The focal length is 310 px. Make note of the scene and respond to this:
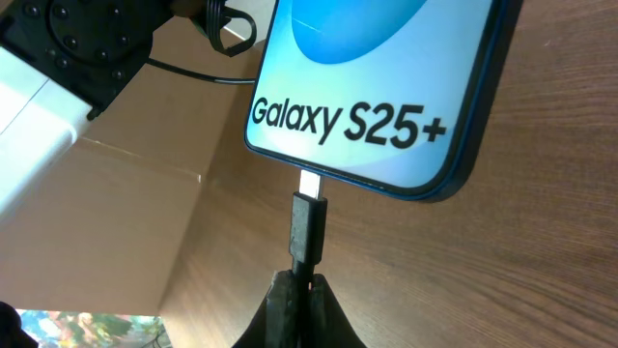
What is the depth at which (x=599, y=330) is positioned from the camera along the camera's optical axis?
8.45 inches

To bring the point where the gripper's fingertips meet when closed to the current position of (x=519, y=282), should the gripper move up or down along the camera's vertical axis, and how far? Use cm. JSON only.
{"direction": "down", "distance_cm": 5.6}

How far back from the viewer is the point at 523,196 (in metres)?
0.27

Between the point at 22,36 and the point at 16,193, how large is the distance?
0.287 feet

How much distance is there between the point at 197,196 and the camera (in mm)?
871

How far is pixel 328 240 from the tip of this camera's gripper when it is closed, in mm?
352

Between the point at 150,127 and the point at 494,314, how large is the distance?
790mm

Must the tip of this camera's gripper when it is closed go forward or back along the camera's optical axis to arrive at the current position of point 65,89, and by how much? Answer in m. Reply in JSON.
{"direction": "forward", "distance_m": 0.076}

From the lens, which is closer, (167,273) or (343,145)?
(343,145)

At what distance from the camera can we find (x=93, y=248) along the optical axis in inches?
29.79

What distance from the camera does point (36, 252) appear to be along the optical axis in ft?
2.29

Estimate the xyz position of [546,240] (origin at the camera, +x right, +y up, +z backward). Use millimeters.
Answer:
(195, -54, -252)

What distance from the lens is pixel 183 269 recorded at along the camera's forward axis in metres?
0.80

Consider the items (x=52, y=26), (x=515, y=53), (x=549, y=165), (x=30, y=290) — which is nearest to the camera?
(x=52, y=26)

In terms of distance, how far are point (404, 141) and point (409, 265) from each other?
0.30m

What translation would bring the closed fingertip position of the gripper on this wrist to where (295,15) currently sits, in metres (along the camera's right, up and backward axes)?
(-0.003, 0.084, -0.004)

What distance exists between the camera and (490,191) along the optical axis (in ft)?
0.98

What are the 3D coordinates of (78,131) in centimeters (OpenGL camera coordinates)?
(-13.3, 2.4, -18.2)

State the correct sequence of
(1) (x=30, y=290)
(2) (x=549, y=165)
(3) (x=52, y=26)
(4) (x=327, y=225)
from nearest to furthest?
(3) (x=52, y=26)
(2) (x=549, y=165)
(4) (x=327, y=225)
(1) (x=30, y=290)

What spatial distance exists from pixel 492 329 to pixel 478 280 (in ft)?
0.13

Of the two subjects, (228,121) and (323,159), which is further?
(228,121)

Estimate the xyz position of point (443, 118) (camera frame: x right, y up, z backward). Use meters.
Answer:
(0.027, 0.011, -0.061)

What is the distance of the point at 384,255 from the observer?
36.3 centimetres

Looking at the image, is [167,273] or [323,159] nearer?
[323,159]

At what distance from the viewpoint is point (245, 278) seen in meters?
0.57

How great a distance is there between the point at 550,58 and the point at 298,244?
1.098 feet

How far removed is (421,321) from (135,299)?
786 millimetres
